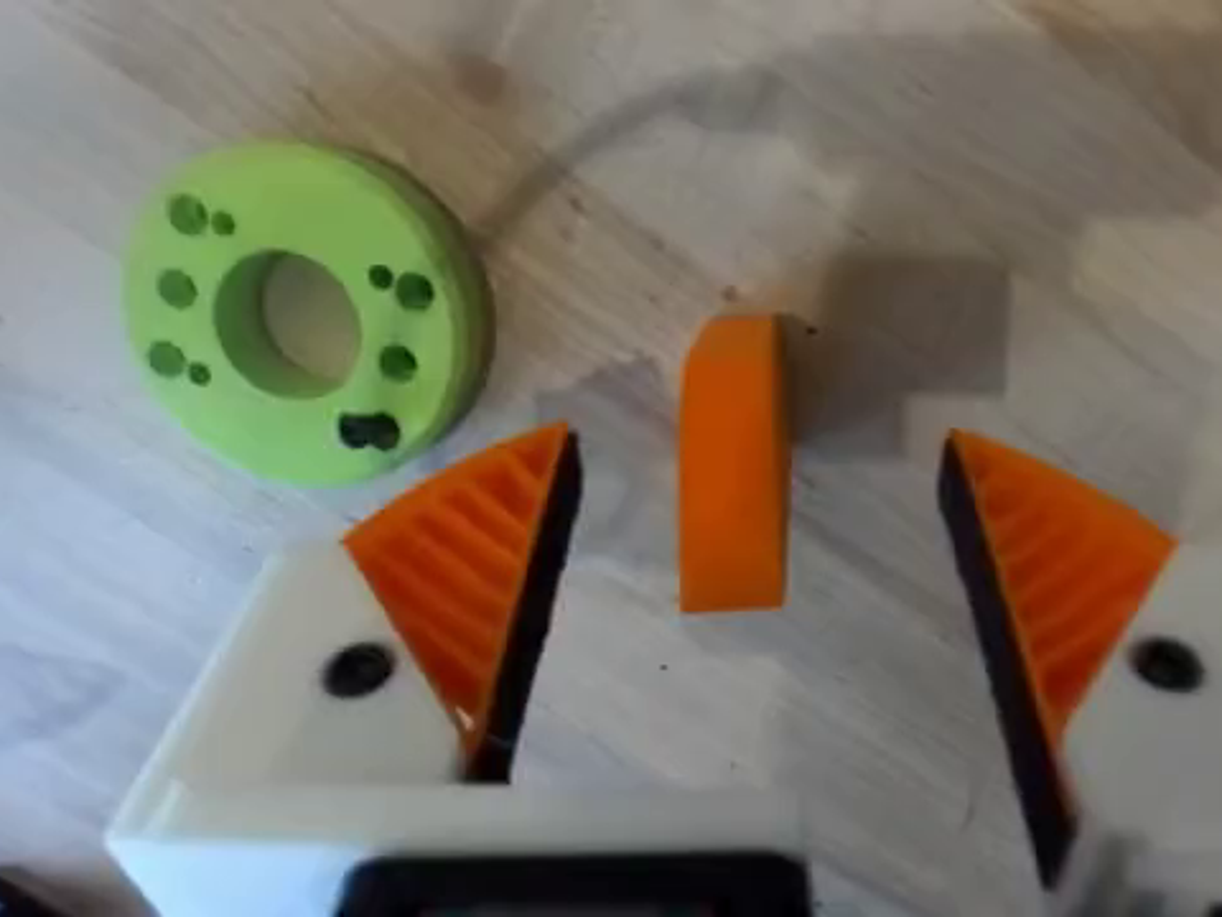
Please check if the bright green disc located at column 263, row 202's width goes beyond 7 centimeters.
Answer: Yes.
